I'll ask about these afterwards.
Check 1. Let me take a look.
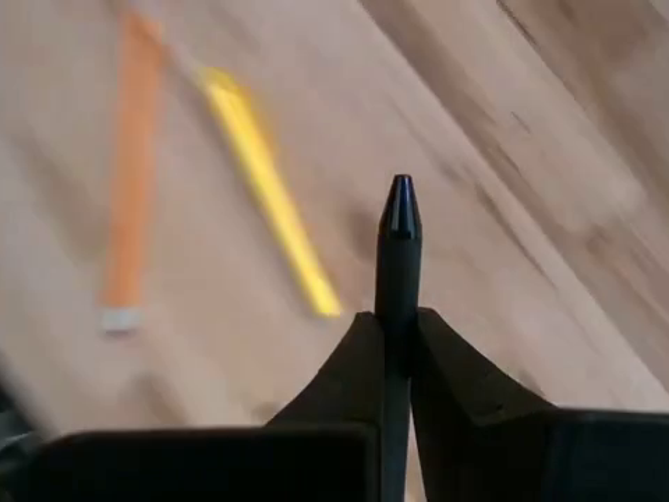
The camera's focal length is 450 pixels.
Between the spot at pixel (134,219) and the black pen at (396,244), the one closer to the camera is the black pen at (396,244).
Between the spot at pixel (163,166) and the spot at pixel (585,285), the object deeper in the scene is the spot at pixel (163,166).
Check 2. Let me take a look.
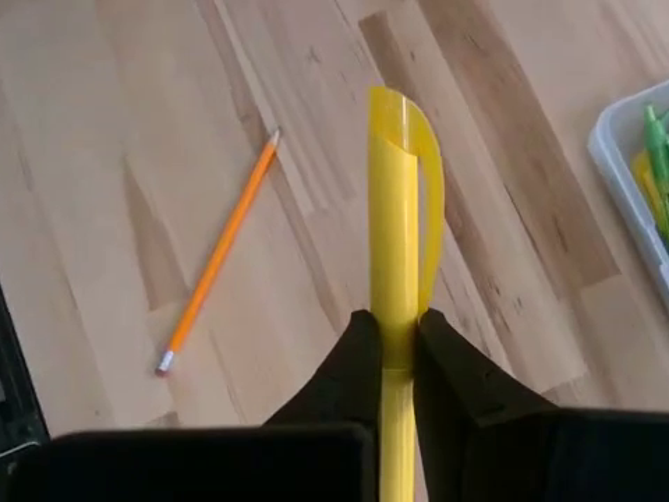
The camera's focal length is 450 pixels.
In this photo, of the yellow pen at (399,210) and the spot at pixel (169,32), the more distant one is the spot at pixel (169,32).
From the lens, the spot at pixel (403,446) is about 96 millimetres away.
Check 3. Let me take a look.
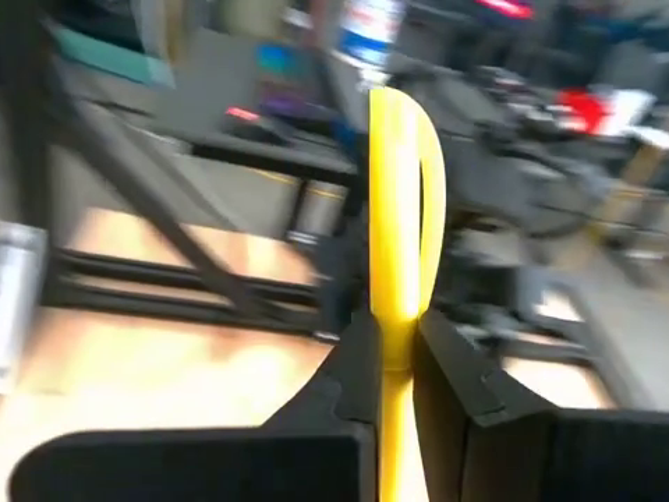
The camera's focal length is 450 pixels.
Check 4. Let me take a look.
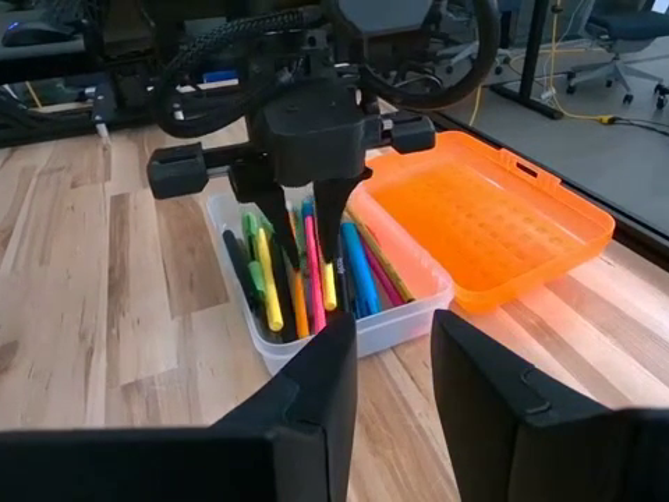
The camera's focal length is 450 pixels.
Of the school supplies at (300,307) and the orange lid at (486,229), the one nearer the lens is the school supplies.
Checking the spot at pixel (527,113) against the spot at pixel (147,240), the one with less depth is the spot at pixel (147,240).
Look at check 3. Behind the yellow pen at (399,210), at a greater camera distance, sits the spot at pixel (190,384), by 370 millimetres.
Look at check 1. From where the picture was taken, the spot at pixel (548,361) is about 205 millimetres away.
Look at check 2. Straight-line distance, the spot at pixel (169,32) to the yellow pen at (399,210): 313 millimetres.
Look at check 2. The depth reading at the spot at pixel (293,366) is 304 millimetres.
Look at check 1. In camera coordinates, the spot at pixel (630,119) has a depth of 181 millimetres.
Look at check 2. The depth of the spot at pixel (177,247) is 321 millimetres.
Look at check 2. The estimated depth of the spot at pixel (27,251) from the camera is 336 millimetres.
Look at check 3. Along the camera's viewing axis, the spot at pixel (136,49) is 2840 millimetres out.
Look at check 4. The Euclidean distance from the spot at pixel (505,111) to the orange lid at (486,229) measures 3279 millimetres.
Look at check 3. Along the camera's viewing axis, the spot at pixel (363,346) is 82 millimetres out.
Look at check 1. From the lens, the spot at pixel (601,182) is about 187 millimetres away.
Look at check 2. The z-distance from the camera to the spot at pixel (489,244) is 293 millimetres.
